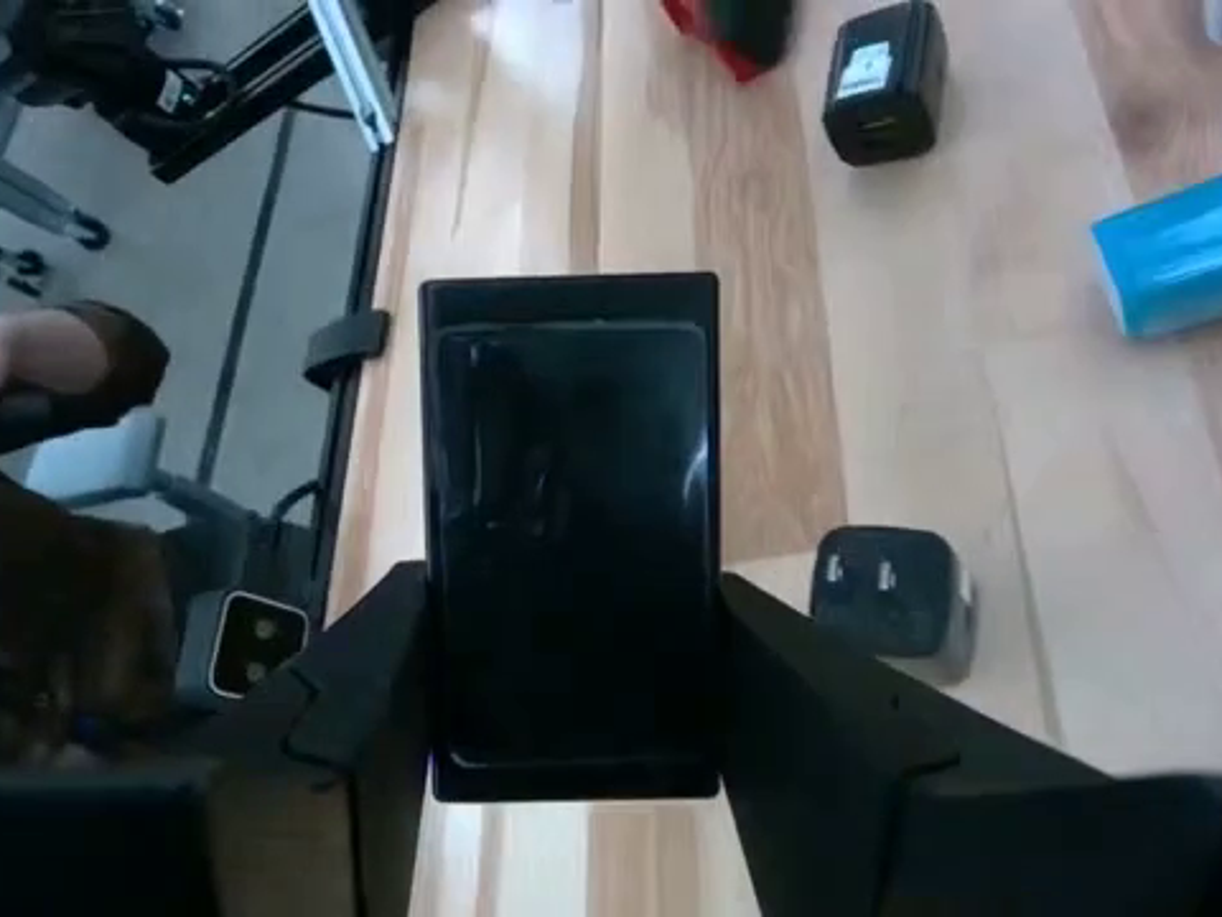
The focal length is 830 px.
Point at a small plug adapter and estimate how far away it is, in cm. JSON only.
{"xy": [889, 54], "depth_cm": 26.4}
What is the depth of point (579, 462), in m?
0.093
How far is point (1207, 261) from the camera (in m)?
0.194
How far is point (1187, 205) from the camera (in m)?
0.199
